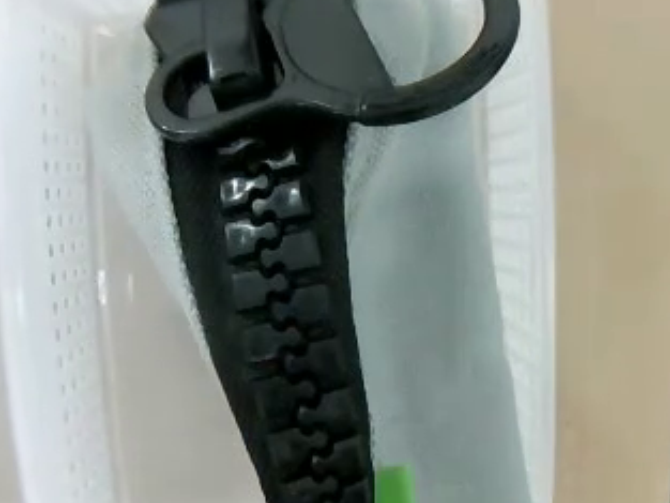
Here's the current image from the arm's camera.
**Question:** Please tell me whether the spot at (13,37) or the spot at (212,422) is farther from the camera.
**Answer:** spot at (212,422)

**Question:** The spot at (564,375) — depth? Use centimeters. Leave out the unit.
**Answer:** 37

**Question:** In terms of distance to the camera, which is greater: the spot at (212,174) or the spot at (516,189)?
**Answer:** spot at (516,189)

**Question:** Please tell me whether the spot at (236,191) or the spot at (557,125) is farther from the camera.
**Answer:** spot at (557,125)

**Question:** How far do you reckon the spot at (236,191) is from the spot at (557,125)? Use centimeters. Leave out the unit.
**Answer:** 29

